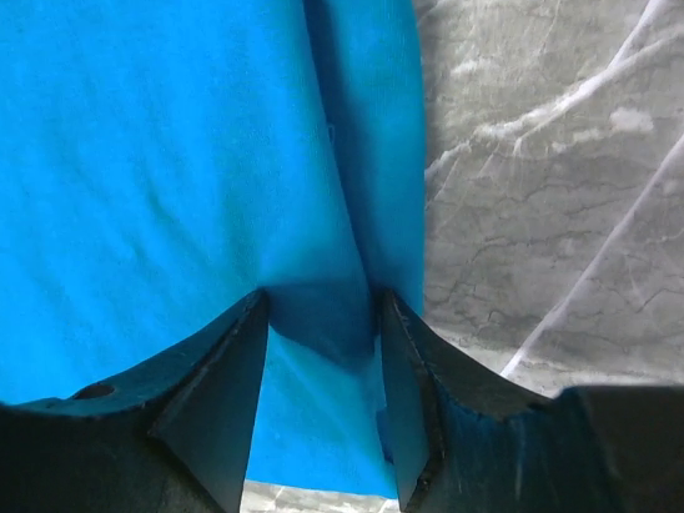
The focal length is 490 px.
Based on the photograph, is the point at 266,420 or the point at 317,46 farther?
the point at 266,420

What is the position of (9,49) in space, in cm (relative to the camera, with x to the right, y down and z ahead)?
(-9.2, -5.8, 13.3)

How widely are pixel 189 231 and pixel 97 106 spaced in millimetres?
43

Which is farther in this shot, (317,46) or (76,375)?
(76,375)

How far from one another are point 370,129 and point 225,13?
45 mm

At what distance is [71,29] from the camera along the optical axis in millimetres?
127

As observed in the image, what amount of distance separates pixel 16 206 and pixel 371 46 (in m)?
0.127

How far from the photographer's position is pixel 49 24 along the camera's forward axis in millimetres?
127

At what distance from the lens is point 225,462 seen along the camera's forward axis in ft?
0.329

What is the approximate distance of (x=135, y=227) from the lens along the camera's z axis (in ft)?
0.500

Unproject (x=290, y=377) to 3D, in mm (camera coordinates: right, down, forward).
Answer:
(-17, 40, 165)

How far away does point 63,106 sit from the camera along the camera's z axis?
13.8 cm

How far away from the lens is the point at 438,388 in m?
0.078

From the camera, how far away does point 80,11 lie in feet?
0.407

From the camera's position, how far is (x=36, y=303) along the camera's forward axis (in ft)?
0.582

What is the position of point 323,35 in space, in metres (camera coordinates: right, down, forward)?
(-0.004, -0.053, 0.115)

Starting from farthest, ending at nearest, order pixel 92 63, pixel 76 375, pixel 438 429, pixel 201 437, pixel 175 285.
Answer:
pixel 76 375, pixel 175 285, pixel 92 63, pixel 201 437, pixel 438 429

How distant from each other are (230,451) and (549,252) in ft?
0.305

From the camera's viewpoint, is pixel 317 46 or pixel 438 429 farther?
pixel 317 46

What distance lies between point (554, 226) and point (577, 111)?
2.9 centimetres

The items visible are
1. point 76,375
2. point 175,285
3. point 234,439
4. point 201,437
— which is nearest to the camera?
point 201,437

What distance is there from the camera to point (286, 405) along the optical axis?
0.169 m

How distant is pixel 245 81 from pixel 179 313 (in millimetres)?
81
